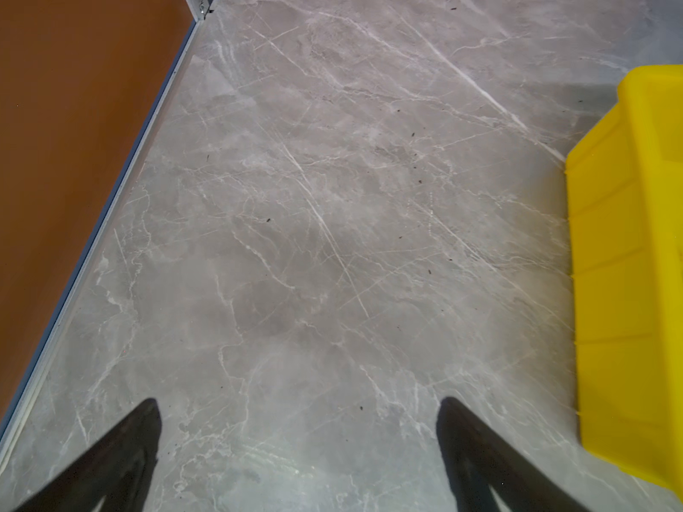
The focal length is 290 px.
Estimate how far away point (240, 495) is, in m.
0.208
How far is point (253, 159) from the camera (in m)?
0.312
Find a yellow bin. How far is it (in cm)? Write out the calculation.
Location: (645, 164)
Edge pixels: (643, 67), (643, 478)
Apparent size = 478 - 67 = 411 px
Real size ~ 22.7 cm
Distance = focal length * real size / apparent size = 290 * 22.7 / 411 = 16.0 cm
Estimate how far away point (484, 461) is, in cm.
7.3
